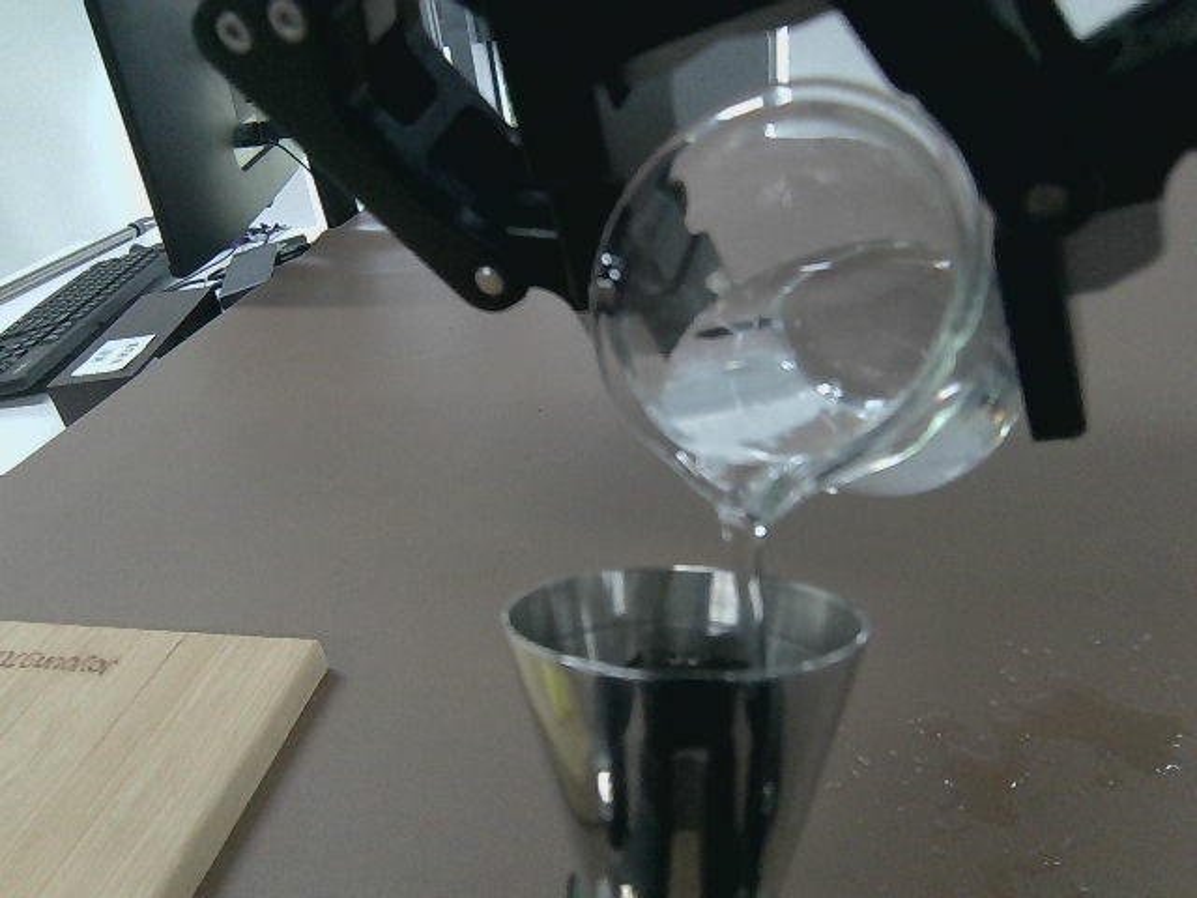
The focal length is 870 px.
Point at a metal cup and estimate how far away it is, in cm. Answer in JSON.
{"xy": [687, 753], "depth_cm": 10.0}
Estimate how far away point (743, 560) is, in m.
0.397
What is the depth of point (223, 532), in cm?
47.8
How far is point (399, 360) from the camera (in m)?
0.650
